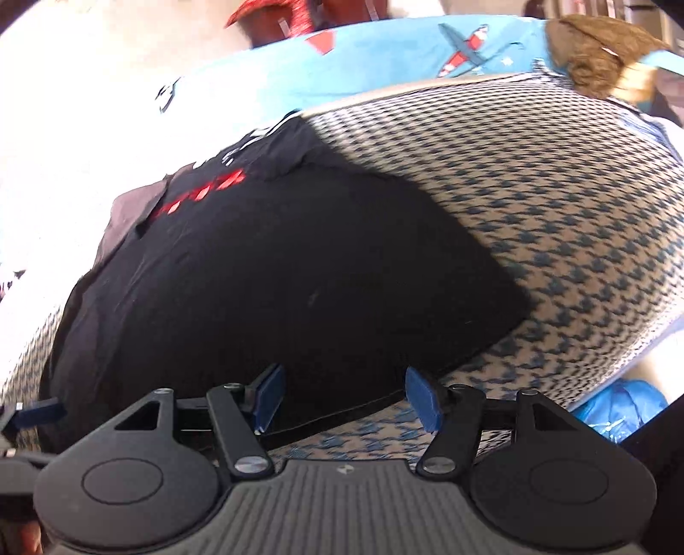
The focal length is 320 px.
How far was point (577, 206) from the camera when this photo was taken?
0.212 meters

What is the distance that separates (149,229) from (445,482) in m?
0.436

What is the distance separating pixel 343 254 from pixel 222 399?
0.523 feet

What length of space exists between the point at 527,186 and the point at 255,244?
250 mm

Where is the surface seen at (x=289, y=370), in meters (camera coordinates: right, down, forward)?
(-0.032, 0.042, 0.178)

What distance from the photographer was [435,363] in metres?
0.169

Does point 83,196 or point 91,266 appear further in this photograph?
point 83,196

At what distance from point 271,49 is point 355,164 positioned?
41.1 cm

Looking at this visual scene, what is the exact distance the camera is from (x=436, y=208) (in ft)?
0.762

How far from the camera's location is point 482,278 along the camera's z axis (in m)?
0.182

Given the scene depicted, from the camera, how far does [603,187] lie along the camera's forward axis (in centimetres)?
21.9

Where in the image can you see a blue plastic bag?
[616,410]

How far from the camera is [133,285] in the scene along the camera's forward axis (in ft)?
0.914

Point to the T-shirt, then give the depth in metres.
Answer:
(278, 278), 0.230 metres

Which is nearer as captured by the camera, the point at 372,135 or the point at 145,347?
the point at 145,347

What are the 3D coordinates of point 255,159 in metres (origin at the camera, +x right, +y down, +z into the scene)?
(-0.123, -0.189, 0.397)

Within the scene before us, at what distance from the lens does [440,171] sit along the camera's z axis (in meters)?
0.290

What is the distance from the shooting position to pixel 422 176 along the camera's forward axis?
0.288 metres

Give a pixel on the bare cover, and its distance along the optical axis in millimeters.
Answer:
(555, 235), 200 millimeters
